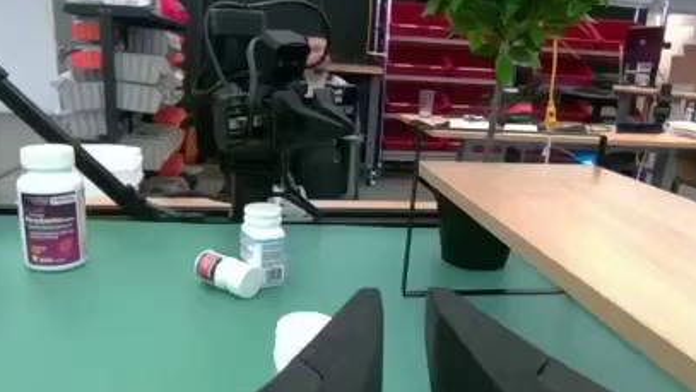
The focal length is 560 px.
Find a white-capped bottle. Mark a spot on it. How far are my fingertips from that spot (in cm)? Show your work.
Where the fingertips would meet: pixel (401, 306), depth ≈ 10.9 cm
White-capped bottle: pixel (50, 184), depth ≈ 55.7 cm
Forward = object depth − fingertip depth = 55.7 − 10.9 = 44.8 cm
Right of the fingertips ≈ -31.1 cm
Down from the fingertips ≈ -4.7 cm
Distance = √(forward² + right² + down²) = √(44.8² + (-31.1)² + (-4.7)²) = 54.7 cm
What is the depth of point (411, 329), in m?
0.519
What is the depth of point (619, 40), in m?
3.867
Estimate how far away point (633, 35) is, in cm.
366.0
